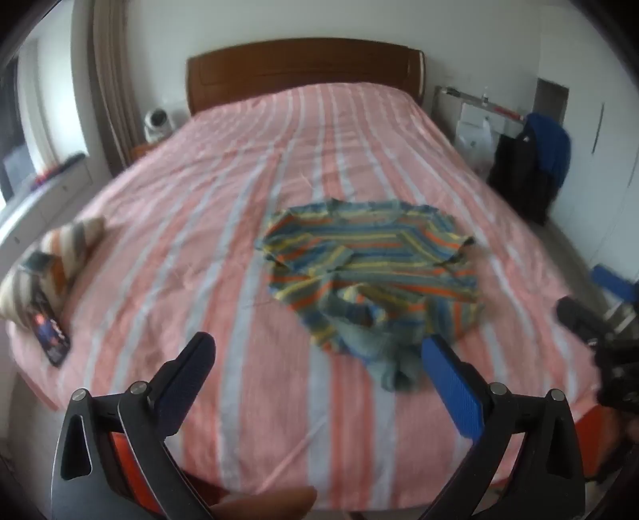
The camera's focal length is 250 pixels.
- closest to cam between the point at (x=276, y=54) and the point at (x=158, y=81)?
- The point at (x=276, y=54)
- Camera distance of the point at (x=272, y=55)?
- 77.7 centimeters
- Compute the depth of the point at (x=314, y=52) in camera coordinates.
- 78.6 centimeters
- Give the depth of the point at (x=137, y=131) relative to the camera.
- 164.2 centimeters
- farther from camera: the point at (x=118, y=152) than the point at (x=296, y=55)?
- Yes
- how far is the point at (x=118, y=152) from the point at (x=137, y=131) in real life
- 33.9 centimeters
